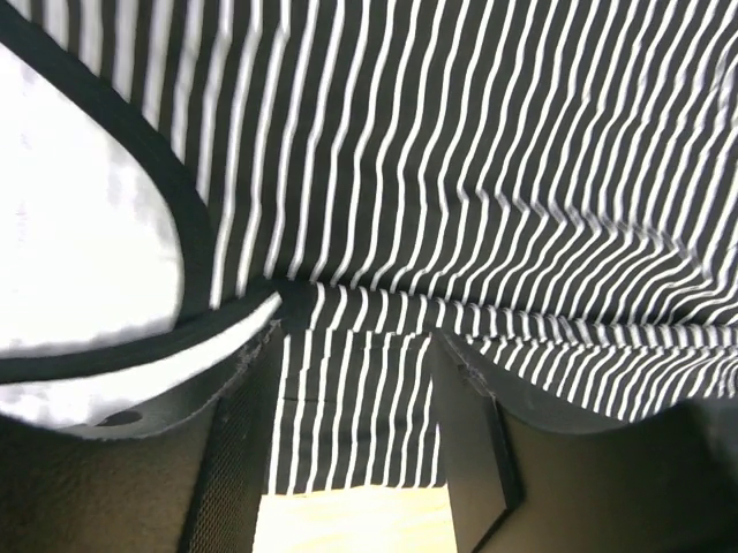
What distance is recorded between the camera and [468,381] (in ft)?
0.321

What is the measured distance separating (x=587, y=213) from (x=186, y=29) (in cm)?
19.1

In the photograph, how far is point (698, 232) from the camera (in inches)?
9.68

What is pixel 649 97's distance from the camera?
21.0cm

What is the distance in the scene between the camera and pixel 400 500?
0.254 m

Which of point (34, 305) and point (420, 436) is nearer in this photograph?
point (34, 305)

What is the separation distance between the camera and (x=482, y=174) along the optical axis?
200 mm

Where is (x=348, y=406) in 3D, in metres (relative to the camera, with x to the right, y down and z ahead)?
(-0.010, 0.062, 0.222)

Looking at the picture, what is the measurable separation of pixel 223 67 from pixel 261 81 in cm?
1.4

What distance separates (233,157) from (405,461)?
17.6cm

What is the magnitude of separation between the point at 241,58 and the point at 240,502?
0.468ft

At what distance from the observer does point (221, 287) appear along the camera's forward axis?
0.606ft

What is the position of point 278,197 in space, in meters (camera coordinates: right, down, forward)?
(-0.036, -0.032, 0.178)

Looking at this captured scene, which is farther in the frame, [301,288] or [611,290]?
[611,290]

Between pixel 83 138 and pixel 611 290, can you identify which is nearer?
pixel 83 138

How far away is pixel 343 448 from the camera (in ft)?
0.750

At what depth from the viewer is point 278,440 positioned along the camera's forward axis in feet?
0.712
